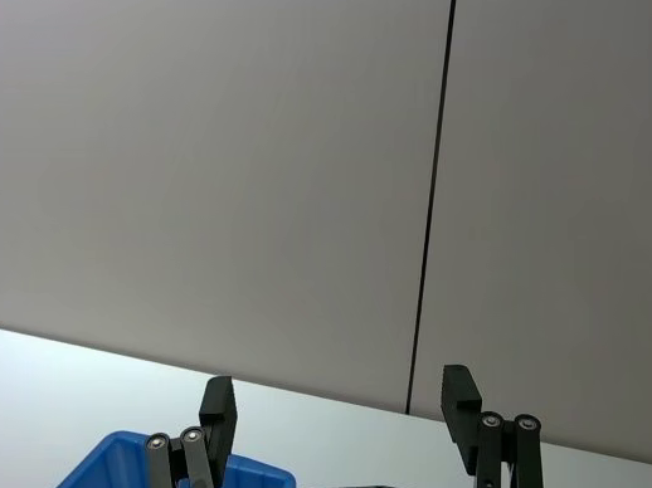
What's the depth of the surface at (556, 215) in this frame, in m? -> around 0.452 meters
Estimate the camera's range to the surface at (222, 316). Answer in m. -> around 0.600 meters
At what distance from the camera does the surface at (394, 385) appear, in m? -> around 0.567 meters
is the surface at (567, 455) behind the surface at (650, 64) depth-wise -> yes
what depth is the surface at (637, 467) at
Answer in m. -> around 0.499 meters
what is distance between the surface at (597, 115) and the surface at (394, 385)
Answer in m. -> around 0.343 meters
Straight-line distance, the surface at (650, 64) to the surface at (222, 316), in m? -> around 0.491 meters
